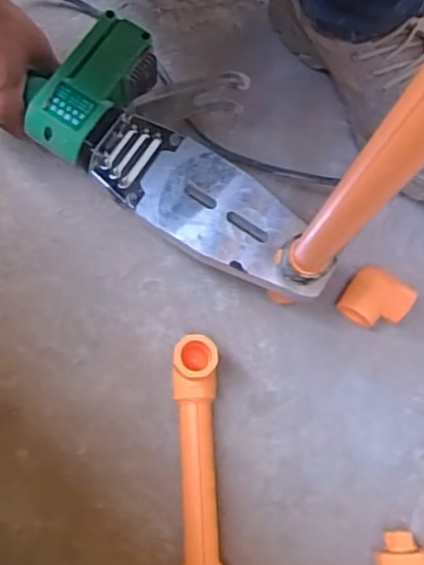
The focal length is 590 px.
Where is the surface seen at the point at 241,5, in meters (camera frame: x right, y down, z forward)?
(0.030, -0.276, 0.577)

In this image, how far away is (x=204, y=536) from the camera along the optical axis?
44.5 cm

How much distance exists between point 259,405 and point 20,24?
0.35 metres

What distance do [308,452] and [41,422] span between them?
220 millimetres

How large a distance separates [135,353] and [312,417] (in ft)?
0.52

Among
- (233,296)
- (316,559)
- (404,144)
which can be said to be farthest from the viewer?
(233,296)

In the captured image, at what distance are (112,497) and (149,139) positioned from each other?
11.17 inches

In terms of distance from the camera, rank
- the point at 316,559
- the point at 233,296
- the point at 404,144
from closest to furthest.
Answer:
the point at 404,144 → the point at 316,559 → the point at 233,296

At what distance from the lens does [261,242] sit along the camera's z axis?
447 millimetres

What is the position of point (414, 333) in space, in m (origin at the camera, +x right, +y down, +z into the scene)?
(0.175, 0.044, 0.523)

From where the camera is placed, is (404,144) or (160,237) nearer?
(404,144)

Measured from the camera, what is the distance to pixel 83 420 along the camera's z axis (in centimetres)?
48.1

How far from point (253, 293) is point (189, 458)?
150mm

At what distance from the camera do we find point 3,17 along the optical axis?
1.338 feet

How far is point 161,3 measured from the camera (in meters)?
0.58

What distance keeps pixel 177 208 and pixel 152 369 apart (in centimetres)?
14.3

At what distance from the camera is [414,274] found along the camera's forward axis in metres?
0.53

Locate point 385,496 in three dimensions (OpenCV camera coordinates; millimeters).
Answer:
(138, 171, 486)

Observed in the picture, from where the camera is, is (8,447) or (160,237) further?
(160,237)

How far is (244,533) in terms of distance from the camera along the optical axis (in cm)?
46.9

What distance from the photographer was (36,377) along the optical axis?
0.49 meters

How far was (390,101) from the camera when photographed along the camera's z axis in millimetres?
491

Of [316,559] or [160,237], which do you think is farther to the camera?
[160,237]
